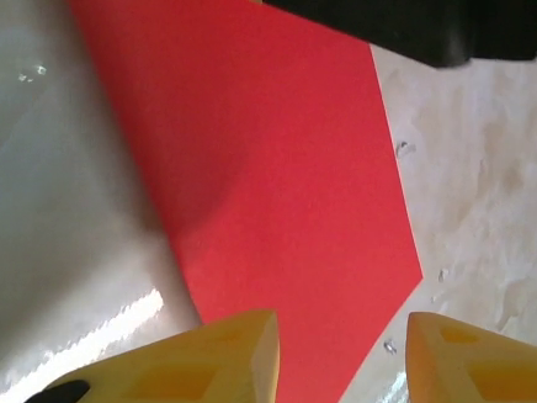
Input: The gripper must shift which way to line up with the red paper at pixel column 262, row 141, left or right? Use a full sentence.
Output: In this image, the red paper at pixel column 262, row 141 sits on the gripper's left.
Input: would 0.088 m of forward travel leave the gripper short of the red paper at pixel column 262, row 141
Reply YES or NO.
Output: NO
